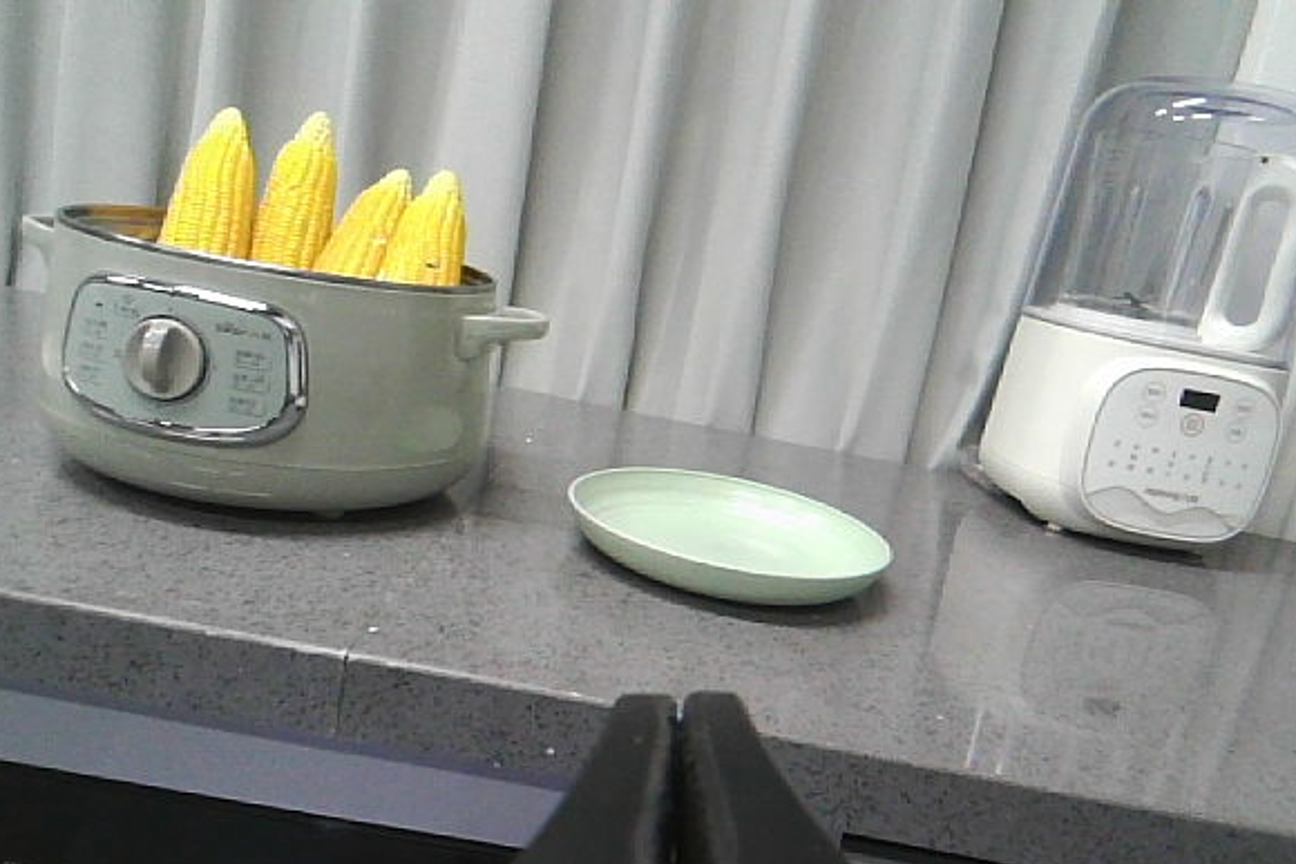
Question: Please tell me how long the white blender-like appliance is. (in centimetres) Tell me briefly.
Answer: 35.8 cm or so.

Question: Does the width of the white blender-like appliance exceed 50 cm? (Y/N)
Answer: N.

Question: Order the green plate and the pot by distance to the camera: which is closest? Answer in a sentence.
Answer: The pot is in front.

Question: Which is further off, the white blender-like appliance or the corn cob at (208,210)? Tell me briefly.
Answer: Probably the white blender-like appliance.

